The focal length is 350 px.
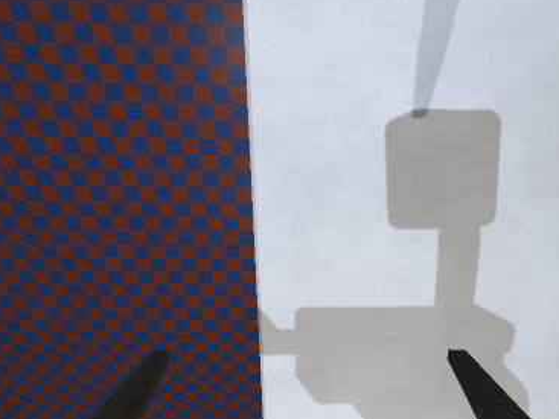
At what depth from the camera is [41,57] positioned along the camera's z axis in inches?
32.03

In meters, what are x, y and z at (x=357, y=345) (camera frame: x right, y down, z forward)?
(0.046, 0.078, 0.197)

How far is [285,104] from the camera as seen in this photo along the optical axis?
0.15 m

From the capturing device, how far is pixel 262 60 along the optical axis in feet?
0.49

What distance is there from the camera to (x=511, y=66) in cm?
14.0

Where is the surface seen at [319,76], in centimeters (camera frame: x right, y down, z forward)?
(1.8, -5.6, 14.9)

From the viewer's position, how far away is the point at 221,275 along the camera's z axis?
977mm

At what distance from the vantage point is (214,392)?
113.1 cm

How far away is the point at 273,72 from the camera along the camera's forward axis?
149mm

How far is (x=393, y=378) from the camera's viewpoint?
204 mm

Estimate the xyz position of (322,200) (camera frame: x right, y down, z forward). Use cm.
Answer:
(2.2, -0.4, 16.8)

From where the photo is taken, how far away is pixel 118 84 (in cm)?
82.1
